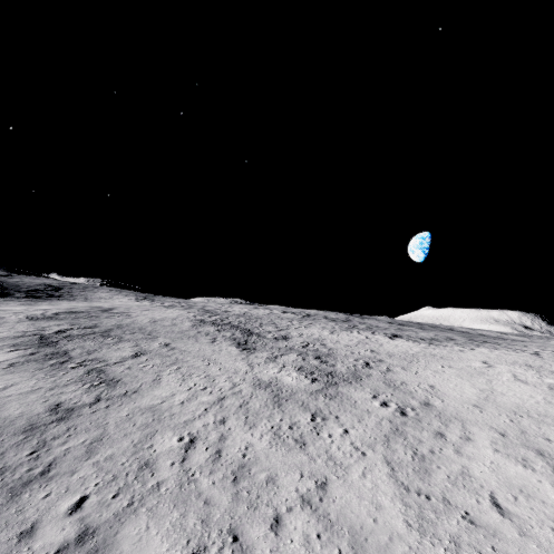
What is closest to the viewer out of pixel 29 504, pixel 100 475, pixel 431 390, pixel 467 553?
pixel 467 553

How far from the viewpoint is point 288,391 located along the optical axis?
61.0ft

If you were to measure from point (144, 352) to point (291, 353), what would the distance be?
10500 mm

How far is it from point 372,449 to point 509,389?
1064cm

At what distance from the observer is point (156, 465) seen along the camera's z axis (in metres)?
11.8

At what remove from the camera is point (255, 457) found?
40.3 feet

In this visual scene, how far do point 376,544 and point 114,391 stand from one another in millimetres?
13570

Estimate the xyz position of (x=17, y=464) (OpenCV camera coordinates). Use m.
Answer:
(-7.97, 5.75, 11.58)

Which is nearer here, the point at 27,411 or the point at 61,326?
the point at 27,411

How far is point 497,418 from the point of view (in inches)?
594

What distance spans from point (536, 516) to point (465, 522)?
1.87 meters

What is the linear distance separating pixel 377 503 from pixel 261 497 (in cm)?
313

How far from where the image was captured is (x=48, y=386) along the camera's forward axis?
58.8 ft

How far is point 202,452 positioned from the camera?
494 inches

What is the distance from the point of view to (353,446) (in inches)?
513

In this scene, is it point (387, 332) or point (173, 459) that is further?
point (387, 332)

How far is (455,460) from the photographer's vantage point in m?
12.0

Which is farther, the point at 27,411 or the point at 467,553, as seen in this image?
the point at 27,411

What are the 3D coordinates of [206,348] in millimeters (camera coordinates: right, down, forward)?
(-5347, 5466, 27889)

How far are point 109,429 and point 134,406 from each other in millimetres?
2173

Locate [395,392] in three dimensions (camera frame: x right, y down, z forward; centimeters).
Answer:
(603, 590, 1853)

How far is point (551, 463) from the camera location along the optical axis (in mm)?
11660

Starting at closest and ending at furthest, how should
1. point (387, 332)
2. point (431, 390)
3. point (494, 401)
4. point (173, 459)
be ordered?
point (173, 459) → point (494, 401) → point (431, 390) → point (387, 332)
